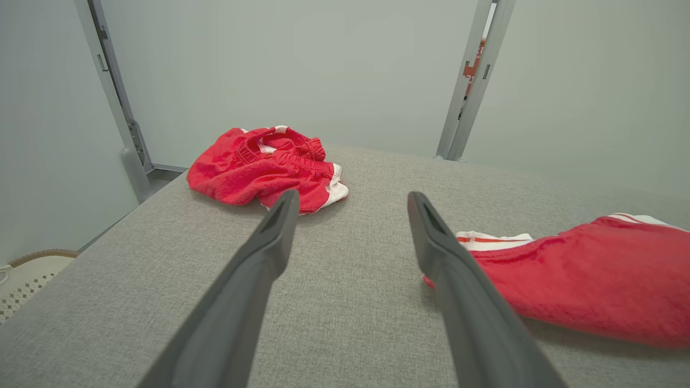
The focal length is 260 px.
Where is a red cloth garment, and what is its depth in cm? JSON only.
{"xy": [262, 162], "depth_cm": 28.6}
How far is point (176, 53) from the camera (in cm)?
71.0
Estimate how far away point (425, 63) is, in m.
0.65
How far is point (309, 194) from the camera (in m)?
0.27
